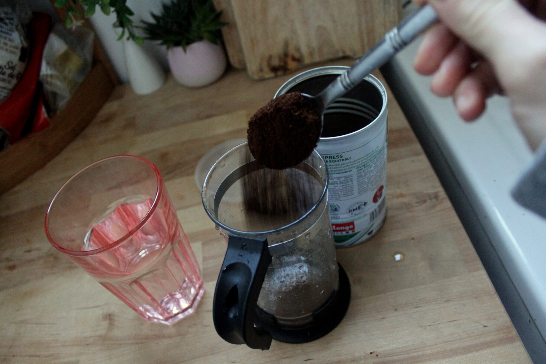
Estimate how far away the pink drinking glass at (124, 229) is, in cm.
44.3
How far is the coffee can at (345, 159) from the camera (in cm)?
41.6
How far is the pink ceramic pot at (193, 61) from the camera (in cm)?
71.4
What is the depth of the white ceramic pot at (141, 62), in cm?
74.2
